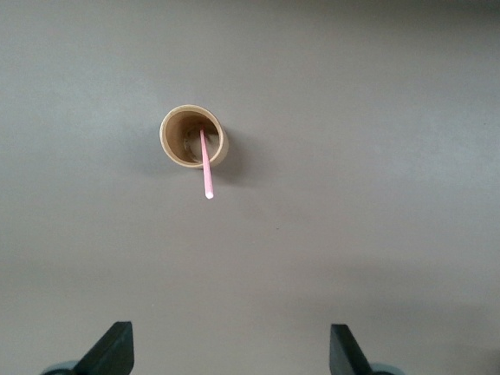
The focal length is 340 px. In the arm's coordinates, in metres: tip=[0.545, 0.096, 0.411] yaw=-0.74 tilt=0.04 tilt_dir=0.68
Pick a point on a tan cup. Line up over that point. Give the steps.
Tan cup: pixel (182, 123)
Going straight down, the gripper lands at: (247, 225)
Offset right in the picture ≈ -0.090 m
Offset up in the picture ≈ 0.158 m
Picture right, in the arm's axes = (cos(yaw), sin(yaw)) = (cos(-0.74), sin(-0.74)) = (0.738, -0.674)
Picture up, in the arm's axes = (-sin(yaw), cos(yaw)) = (0.674, 0.738)
Move = offset right × picture right + offset up × picture up = -0.090 × (0.738, -0.674) + 0.158 × (0.674, 0.738) = (0.040, 0.177) m
Target = tip + move = (0.545, 0.096) + (0.040, 0.177) = (0.585, 0.273) m
Distance to move = √(0.040² + 0.177²) = 0.181 m
Already lined up (within 0.02 m)? 0.181 ≥ 0.02, so no
